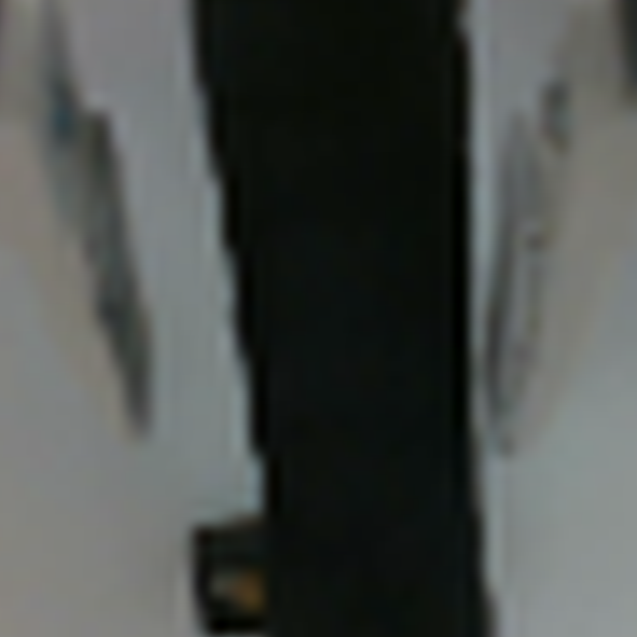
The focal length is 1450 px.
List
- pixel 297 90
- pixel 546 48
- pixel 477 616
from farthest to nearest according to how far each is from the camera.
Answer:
pixel 546 48
pixel 477 616
pixel 297 90

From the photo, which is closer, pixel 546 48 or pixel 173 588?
pixel 546 48

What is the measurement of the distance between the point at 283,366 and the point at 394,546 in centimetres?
2.9

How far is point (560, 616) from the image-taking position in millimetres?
294

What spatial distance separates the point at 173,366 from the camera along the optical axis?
0.258 meters

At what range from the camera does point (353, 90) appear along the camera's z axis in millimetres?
156

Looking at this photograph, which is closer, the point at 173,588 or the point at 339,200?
the point at 339,200

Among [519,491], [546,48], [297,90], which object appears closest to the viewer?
[297,90]

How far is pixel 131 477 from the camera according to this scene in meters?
0.268

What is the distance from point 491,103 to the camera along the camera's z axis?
0.243 m

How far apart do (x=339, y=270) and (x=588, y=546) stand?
0.140m

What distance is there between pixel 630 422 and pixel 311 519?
0.108m

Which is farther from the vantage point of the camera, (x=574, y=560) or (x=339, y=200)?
(x=574, y=560)

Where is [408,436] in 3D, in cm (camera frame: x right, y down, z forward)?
(1.1, 1.4, 17.5)

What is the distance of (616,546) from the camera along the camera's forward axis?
0.286 m

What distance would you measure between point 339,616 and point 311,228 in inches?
2.15

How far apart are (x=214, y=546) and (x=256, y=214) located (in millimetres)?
118

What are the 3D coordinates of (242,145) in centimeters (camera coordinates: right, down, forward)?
(-0.8, -1.9, 16.1)

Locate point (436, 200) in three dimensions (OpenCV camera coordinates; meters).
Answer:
(0.013, -0.013, 0.163)

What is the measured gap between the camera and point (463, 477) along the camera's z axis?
0.599ft

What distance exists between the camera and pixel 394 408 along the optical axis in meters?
0.173

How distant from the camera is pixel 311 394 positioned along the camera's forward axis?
6.79 inches

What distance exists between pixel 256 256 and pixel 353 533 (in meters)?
0.039
